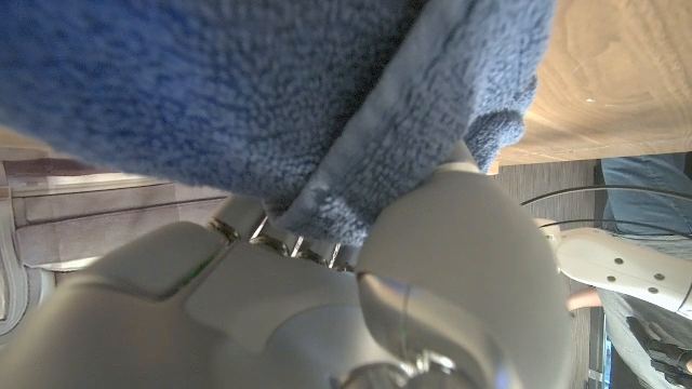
> Is the point at (136,186) less than 10 in from the camera? Return a boolean.
False
> Is the point at (553,78) less than 3 in from the camera? Return a boolean.
False
> Is the point at (602,128) less than 7 in from the camera? Return a boolean.
False
> Is the point at (540,125) less than 26 in from the camera? Return a boolean.
True
> Is the point at (185,199) less than 10 in from the camera? Return a boolean.
False
> Is the point at (616,302) less than 120 in from the camera? Return a boolean.
True
